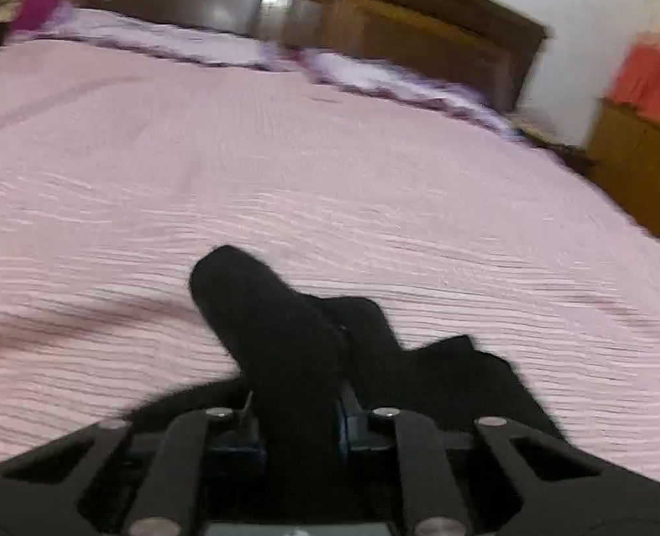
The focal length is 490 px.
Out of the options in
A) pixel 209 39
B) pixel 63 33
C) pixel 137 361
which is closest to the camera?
pixel 137 361

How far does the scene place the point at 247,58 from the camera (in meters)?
1.296

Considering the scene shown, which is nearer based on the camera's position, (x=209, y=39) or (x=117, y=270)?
(x=117, y=270)

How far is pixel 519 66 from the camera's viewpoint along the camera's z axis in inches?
79.67

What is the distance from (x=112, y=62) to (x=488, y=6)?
1675 mm

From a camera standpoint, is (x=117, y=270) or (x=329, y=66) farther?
(x=329, y=66)

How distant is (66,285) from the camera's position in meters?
0.265

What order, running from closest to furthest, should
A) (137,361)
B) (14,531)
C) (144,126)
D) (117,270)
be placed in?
(14,531), (137,361), (117,270), (144,126)

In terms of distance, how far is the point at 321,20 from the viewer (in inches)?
68.50

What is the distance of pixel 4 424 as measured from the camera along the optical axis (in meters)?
0.185

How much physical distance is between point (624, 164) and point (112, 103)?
2.232 m

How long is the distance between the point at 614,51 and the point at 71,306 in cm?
272.7

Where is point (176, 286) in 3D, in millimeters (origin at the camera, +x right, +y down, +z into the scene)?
(-96, 11, 296)

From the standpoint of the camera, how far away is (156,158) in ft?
1.745

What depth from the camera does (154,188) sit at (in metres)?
0.452

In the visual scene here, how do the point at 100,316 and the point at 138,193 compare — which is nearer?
the point at 100,316

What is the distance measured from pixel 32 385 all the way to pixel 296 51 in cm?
165.1

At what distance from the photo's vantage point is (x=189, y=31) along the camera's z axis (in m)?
1.475

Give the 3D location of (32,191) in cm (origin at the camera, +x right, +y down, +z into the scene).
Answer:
(-26.6, -7.0, 37.9)

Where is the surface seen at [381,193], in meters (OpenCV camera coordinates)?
(0.066, -0.095, 0.620)

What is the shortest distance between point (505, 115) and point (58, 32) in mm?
1750

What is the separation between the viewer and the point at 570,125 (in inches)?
88.49

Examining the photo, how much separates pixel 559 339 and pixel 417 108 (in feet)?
3.763
